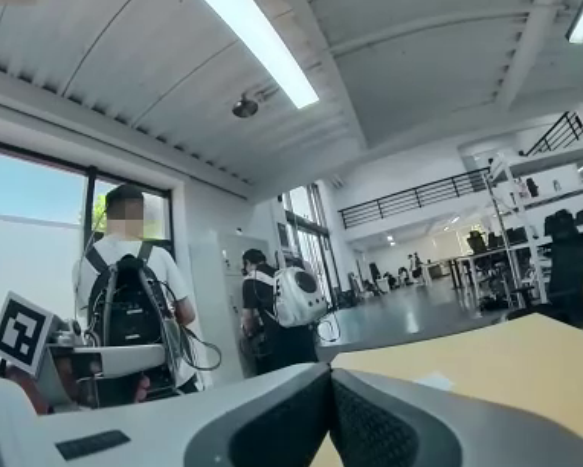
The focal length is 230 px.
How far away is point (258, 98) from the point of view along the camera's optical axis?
1974 mm

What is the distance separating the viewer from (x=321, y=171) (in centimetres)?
298.4

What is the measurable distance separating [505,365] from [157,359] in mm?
838

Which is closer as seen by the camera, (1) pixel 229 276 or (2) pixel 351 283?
(1) pixel 229 276

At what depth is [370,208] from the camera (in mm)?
4933

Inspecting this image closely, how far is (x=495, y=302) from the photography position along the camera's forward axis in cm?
199.2

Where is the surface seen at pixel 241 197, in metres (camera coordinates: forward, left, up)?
(3.425, 0.730, 0.526)

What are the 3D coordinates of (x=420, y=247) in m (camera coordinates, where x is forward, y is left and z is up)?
(4.633, -2.869, -0.293)

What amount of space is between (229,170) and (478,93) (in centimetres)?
320.6

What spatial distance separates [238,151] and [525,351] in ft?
9.706

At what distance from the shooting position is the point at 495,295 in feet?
6.552

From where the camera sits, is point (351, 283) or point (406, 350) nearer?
point (406, 350)

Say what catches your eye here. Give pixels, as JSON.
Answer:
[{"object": "tabletop", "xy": [568, 391]}]

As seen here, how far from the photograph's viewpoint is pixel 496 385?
0.370 meters

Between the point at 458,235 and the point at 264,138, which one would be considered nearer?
the point at 264,138

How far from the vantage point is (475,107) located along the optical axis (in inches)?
84.16

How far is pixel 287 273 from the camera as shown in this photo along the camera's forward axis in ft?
5.200

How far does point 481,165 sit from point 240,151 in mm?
5183
